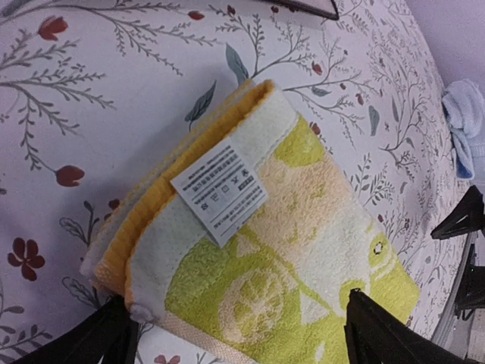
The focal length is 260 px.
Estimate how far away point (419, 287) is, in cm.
24.2
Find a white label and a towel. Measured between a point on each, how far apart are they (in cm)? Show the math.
White label: pixel (221, 189), depth ≈ 11.2 cm
Towel: pixel (263, 299), depth ≈ 12.0 cm
Offset across the image ≈ 5.9 cm
Depth offset = 12.0 - 11.2 = 0.8 cm
Distance = sqrt(offset across the image^2 + depth offset^2) = sqrt(5.9^2 + 0.8^2) = 6.0 cm
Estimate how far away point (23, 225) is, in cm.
7.7
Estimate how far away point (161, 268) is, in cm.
9.7
